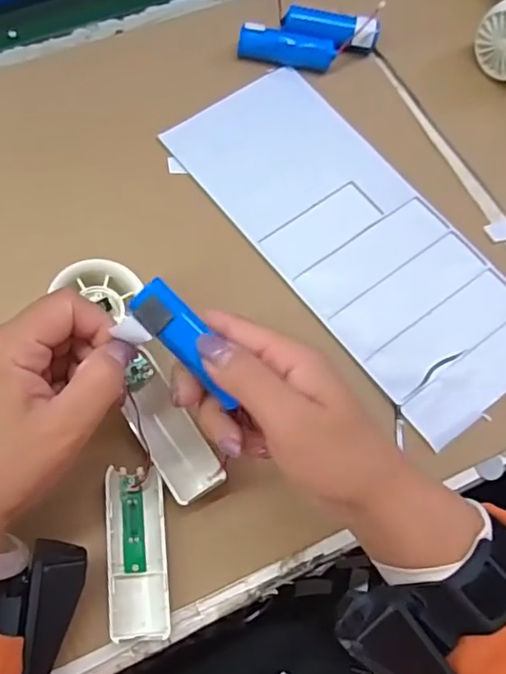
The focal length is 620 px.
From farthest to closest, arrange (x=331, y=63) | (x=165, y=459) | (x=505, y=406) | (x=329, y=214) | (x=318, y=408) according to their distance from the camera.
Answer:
(x=331, y=63) → (x=329, y=214) → (x=505, y=406) → (x=165, y=459) → (x=318, y=408)

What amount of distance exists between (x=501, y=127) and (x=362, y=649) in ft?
1.35

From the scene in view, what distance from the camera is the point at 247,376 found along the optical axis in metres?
0.28

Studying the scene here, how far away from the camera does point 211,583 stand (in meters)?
0.35

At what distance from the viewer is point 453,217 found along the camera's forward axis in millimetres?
482

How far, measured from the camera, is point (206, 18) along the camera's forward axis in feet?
1.73

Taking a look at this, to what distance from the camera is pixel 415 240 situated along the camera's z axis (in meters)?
0.46

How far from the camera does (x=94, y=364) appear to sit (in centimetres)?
27.0

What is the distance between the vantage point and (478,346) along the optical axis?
1.421 ft

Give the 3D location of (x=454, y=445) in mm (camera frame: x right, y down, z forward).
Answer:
(126, 72, 404)

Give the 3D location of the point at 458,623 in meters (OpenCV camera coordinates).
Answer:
(0.098, 0.140, 0.296)

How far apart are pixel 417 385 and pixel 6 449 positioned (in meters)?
0.27

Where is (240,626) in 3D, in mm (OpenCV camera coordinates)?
(-10, 214, 431)

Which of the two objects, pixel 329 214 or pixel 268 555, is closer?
pixel 268 555

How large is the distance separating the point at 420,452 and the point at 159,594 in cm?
18.5

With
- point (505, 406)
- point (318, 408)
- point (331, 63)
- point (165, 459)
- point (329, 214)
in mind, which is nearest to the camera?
point (318, 408)

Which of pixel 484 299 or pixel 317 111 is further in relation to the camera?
pixel 317 111

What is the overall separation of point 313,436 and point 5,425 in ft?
0.45

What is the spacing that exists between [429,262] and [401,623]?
0.26 metres

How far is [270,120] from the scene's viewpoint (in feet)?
1.61

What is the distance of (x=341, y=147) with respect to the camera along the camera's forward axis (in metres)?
0.49

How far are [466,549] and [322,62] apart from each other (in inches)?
14.77
